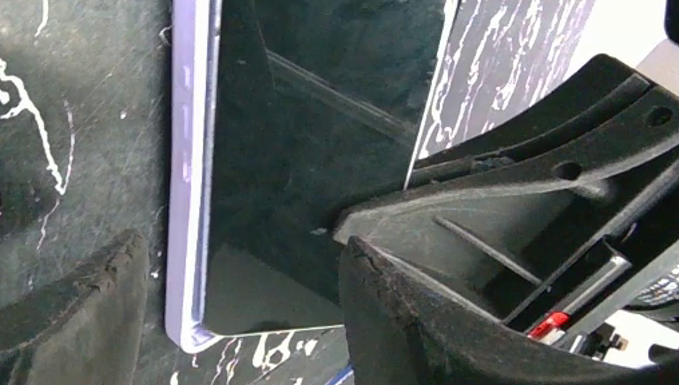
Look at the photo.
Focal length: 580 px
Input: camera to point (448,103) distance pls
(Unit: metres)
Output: approximately 0.388 metres
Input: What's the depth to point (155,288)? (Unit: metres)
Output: approximately 0.198 metres
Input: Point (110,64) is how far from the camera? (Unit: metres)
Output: approximately 0.141 metres
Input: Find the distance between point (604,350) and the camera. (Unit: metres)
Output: approximately 0.493 metres
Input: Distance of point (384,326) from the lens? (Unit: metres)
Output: approximately 0.105 metres
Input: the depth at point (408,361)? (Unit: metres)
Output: approximately 0.091 metres
